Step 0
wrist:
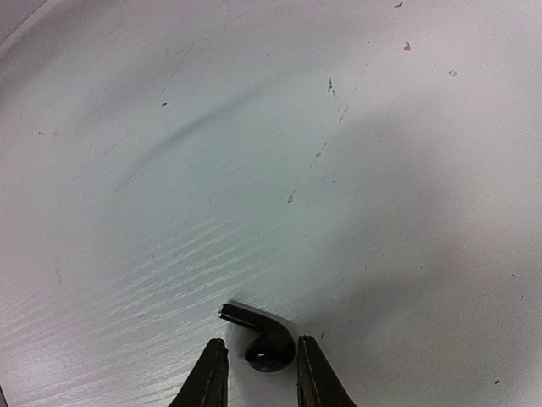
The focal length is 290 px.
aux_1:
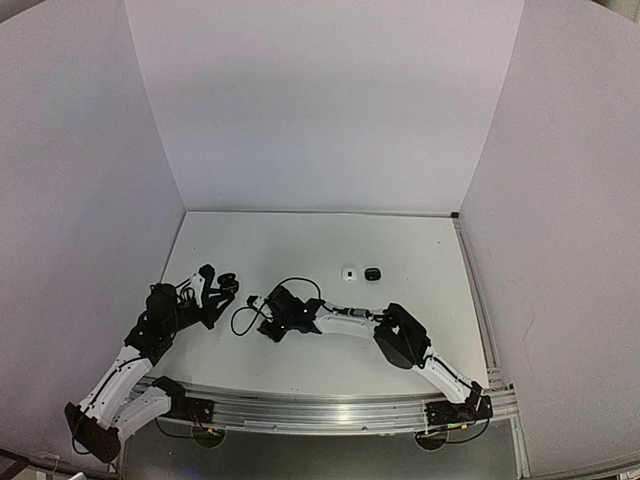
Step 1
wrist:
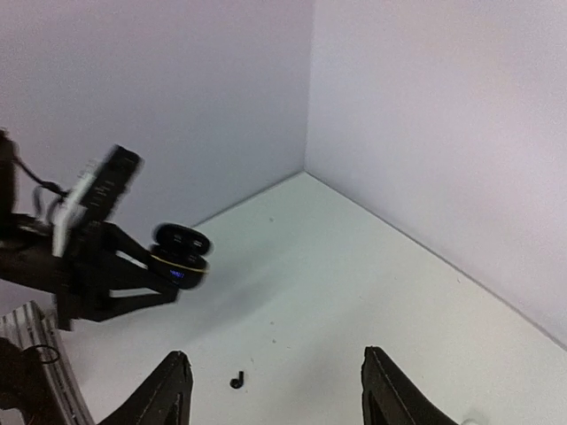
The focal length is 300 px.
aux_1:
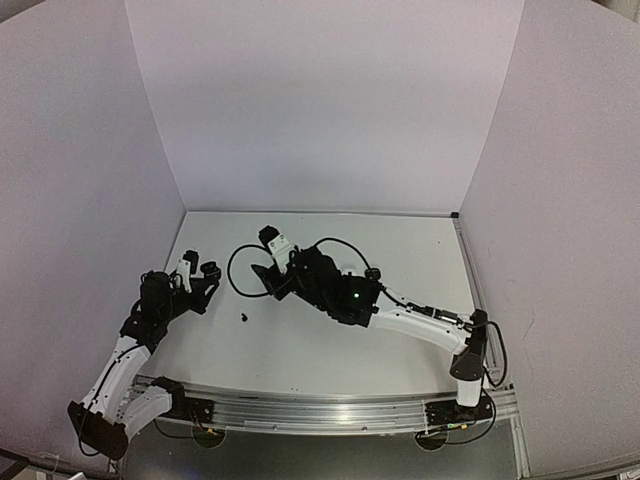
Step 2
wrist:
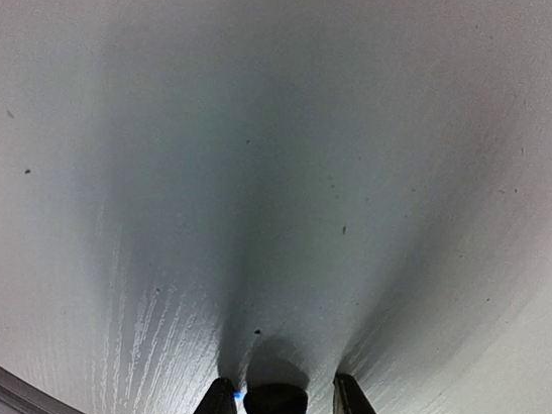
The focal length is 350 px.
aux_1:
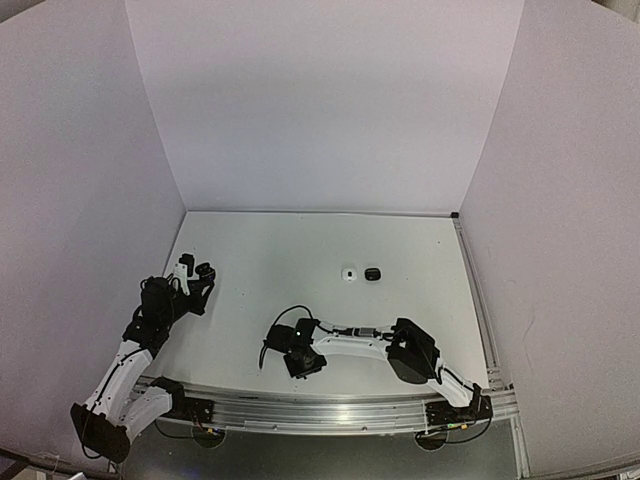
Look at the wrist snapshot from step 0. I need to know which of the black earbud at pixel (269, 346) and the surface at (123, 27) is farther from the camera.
surface at (123, 27)
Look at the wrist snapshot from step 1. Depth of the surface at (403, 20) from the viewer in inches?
17.6
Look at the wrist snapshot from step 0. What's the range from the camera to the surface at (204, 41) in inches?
5.5
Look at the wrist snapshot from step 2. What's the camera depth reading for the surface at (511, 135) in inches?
2.4
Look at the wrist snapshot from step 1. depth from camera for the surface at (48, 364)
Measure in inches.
14.9
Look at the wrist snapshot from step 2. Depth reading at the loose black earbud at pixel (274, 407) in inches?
3.5
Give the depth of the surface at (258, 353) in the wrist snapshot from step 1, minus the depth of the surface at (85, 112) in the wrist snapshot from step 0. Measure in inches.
11.9
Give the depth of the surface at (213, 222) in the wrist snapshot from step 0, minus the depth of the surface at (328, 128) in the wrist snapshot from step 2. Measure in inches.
2.0
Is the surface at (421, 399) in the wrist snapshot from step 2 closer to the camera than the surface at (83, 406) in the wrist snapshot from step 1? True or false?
True.
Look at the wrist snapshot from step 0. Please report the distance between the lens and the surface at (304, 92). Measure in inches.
4.7
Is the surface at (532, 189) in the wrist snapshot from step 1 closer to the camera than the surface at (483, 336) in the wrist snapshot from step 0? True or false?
False.
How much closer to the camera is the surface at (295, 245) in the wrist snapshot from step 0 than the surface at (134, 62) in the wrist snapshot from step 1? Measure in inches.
11.5
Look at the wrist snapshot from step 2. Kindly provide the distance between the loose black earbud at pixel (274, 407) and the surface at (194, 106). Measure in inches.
3.2
